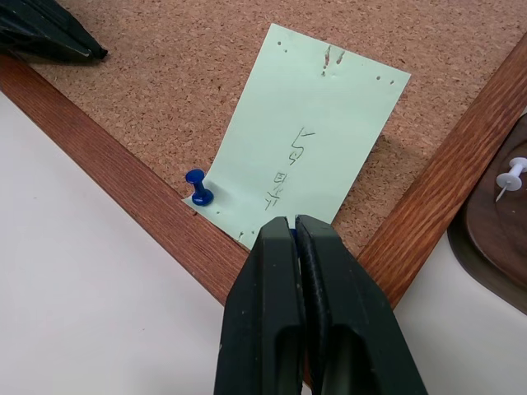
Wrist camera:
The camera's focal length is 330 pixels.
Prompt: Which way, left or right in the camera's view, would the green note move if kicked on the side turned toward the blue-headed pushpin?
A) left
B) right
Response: B

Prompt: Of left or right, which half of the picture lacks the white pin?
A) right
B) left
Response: B

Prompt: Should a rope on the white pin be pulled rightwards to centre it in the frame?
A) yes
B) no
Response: B

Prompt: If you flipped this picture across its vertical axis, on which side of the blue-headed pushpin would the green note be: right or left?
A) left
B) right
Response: A

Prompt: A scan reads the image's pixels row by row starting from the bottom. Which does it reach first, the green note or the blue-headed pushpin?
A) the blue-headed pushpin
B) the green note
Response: A

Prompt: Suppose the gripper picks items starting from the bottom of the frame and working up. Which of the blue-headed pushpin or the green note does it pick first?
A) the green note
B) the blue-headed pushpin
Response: B

